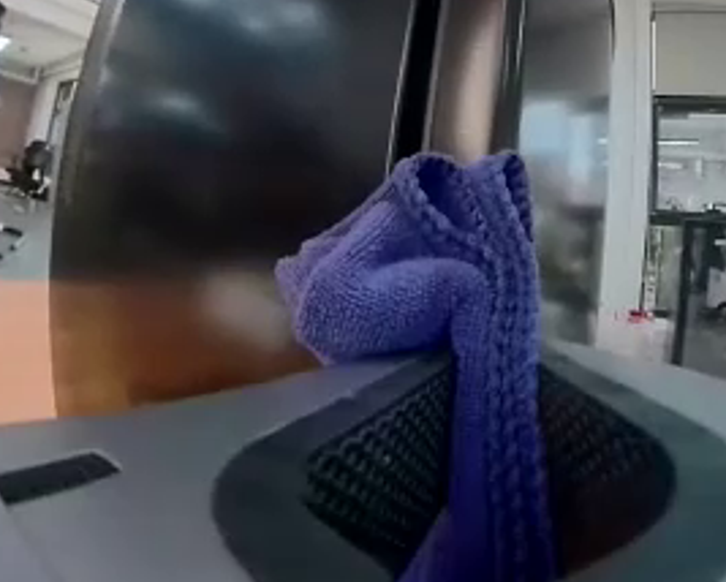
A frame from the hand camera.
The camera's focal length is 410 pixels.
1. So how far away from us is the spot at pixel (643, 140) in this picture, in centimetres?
206.1 cm.
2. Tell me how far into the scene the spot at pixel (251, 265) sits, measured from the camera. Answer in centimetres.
16.9 cm.
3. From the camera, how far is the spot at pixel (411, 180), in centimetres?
10.0 cm.
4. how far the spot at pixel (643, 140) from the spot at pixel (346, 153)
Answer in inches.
107.4 in.
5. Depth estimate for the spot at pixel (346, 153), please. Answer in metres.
0.135 m.
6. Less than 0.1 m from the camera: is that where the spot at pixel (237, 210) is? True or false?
False.
